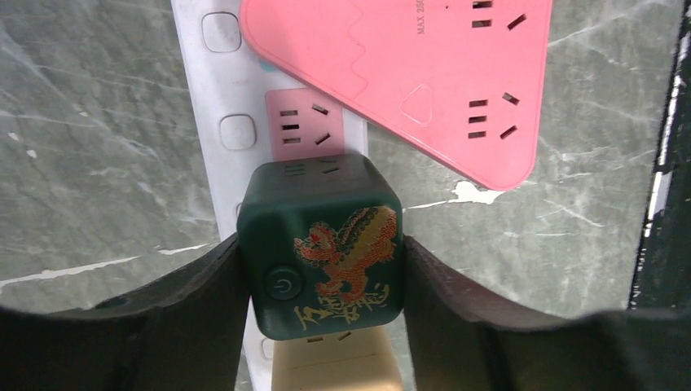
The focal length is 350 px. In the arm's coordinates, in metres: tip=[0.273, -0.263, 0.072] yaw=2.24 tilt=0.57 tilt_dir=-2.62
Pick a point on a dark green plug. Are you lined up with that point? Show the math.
Dark green plug: pixel (320, 232)
Where the gripper would land: (330, 238)
Offset right in the picture: about -0.005 m
Offset up in the picture: about 0.017 m
Picture right, in the arm's axes = (cos(yaw), sin(yaw)) = (cos(2.24), sin(2.24)) = (-0.620, 0.784)
Picture up, in the arm's axes = (-sin(yaw), cos(yaw)) = (-0.784, -0.620)
Move = offset right * picture right + offset up * picture up = -0.005 * (-0.620, 0.784) + 0.017 * (-0.784, -0.620) = (-0.010, -0.014) m
Goal = tip + move = (0.273, -0.263) + (-0.010, -0.014) = (0.263, -0.277) m
Distance to move = sqrt((-0.010)^2 + (-0.014)^2) = 0.017 m
Lined up (within 0.02 m)? 0.017 < 0.02, so yes
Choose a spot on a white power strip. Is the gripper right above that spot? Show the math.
White power strip: pixel (231, 81)
Where the gripper would land: (330, 238)
Offset right in the picture: about -0.042 m
Offset up in the picture: about 0.063 m
Picture right, in the arm's axes = (cos(yaw), sin(yaw)) = (cos(2.24), sin(2.24)) = (-0.620, 0.784)
Picture up, in the arm's axes = (-sin(yaw), cos(yaw)) = (-0.784, -0.620)
Move = offset right * picture right + offset up * picture up = -0.042 * (-0.620, 0.784) + 0.063 * (-0.784, -0.620) = (-0.023, -0.072) m
Goal = tip + move = (0.273, -0.263) + (-0.023, -0.072) = (0.250, -0.335) m
Distance to move = sqrt((-0.023)^2 + (-0.072)^2) = 0.076 m
Lined up (within 0.02 m)? 0.076 >= 0.02, so no
